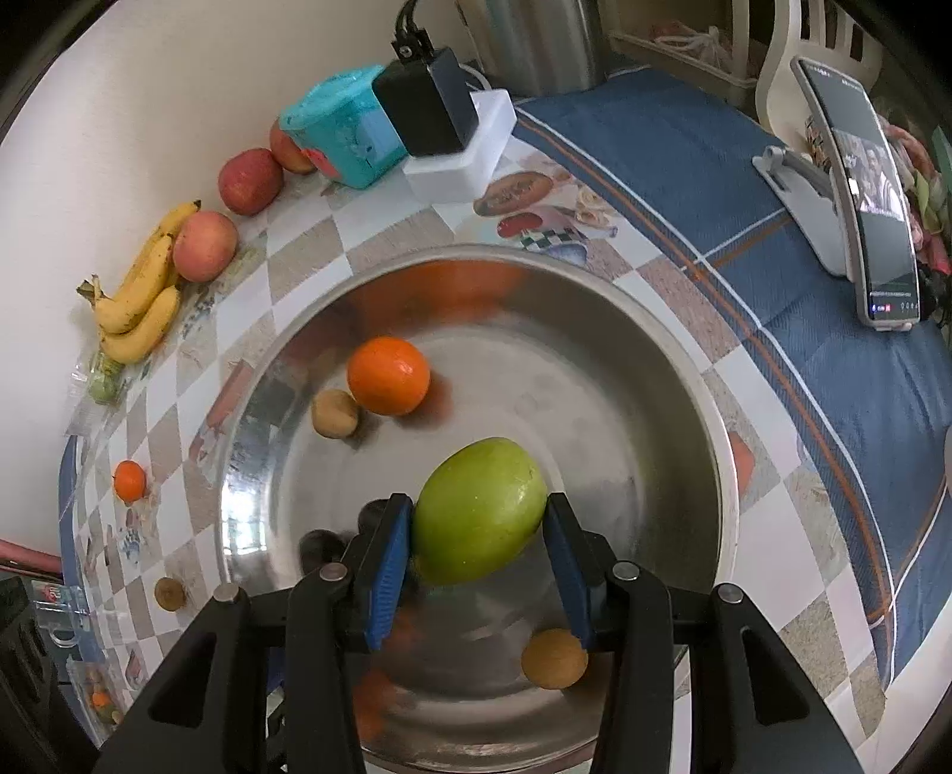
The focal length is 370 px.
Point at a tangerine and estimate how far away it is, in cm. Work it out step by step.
Location: (388, 374)
Endpoints: (388, 336), (388, 415)
Size in the image = 415 − 336 = 79 px
Physical size ≈ 3.4 cm
Depth = focal length × physical size / size in the image = 370 × 3.4 / 79 = 15.9 cm
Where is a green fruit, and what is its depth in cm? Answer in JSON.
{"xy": [481, 506], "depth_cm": 10.6}
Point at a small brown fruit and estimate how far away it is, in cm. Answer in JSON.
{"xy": [335, 412], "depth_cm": 16.5}
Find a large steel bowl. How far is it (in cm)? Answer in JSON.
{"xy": [540, 356], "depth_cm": 16.0}
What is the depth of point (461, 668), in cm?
13.3
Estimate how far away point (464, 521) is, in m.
0.10
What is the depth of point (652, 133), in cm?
18.8
